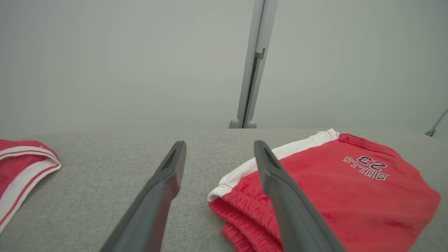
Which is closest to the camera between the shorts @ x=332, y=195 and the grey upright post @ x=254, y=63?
the shorts
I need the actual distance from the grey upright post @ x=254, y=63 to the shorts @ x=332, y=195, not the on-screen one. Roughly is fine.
~514 millimeters
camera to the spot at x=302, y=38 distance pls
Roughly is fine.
~556 millimeters
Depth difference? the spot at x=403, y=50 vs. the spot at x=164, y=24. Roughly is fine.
~131 millimeters
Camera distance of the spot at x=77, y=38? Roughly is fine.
~472 millimeters
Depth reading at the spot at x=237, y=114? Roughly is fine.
~689 millimeters
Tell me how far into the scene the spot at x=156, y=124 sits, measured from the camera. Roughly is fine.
~654 millimeters
